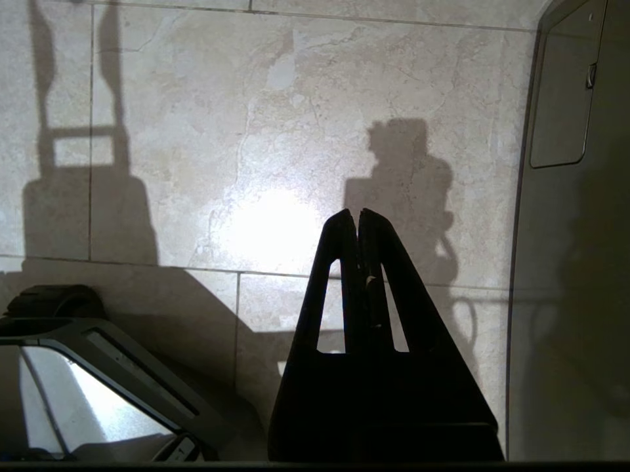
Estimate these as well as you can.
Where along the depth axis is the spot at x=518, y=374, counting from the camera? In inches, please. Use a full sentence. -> The range from the camera to the spot at x=518, y=374 is 19.9 in.
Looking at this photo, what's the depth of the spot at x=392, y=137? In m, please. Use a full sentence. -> The estimated depth of the spot at x=392, y=137 from the camera is 0.531 m.
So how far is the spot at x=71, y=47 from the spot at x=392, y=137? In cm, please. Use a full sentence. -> The estimated distance from the spot at x=392, y=137 to the spot at x=71, y=47 is 41.6 cm.
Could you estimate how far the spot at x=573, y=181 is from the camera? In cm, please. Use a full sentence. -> The estimated depth of the spot at x=573, y=181 from the camera is 40.7 cm.
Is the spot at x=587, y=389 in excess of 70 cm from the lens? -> no
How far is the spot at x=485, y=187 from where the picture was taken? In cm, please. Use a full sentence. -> From the viewpoint of this photo, the spot at x=485, y=187 is 53.4 cm away.
